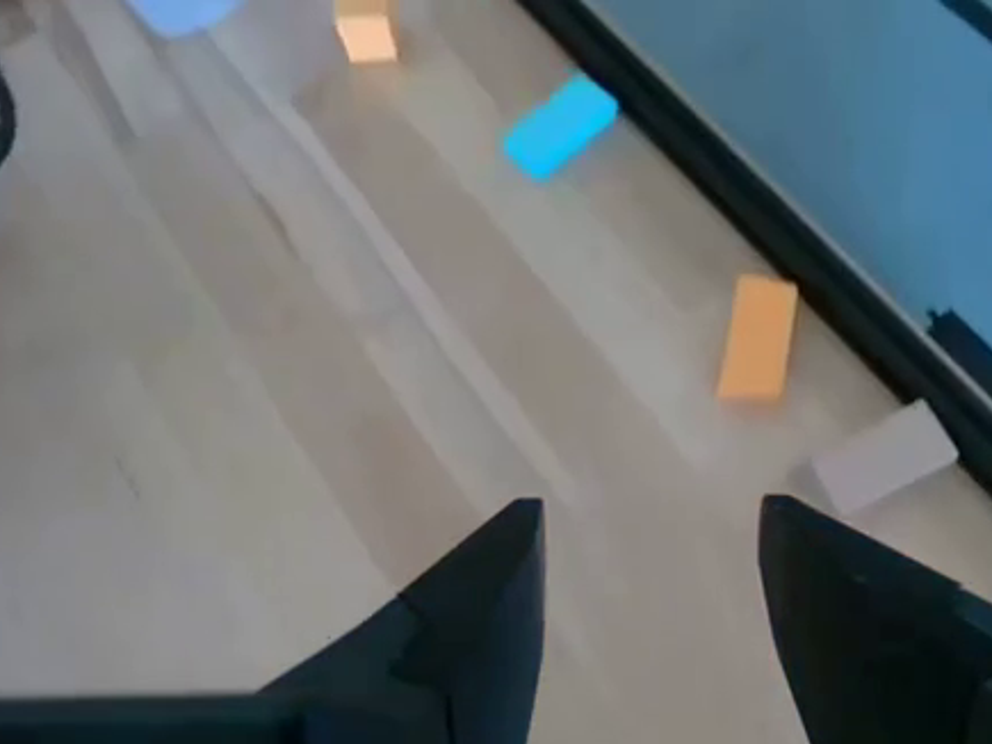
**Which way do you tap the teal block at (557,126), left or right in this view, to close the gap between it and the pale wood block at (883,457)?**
Right

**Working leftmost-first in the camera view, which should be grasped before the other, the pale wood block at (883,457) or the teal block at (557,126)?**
The teal block

